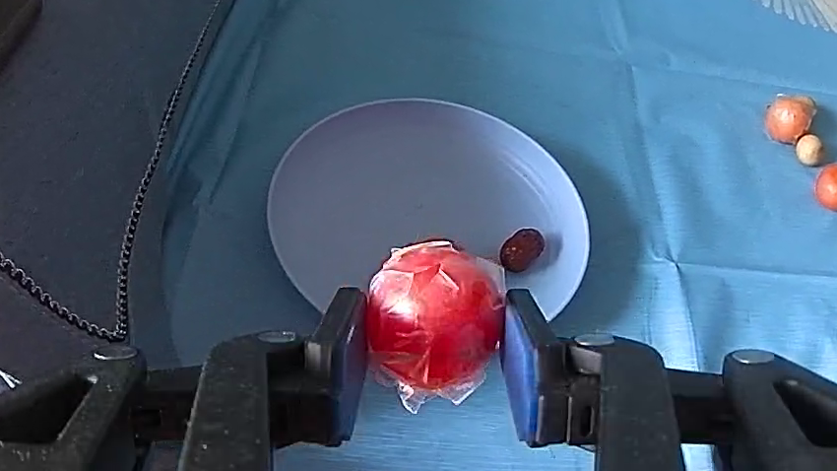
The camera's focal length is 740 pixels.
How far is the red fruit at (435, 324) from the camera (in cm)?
14.8
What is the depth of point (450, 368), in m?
0.135
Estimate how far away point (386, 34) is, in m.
0.600
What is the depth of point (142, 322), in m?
0.338
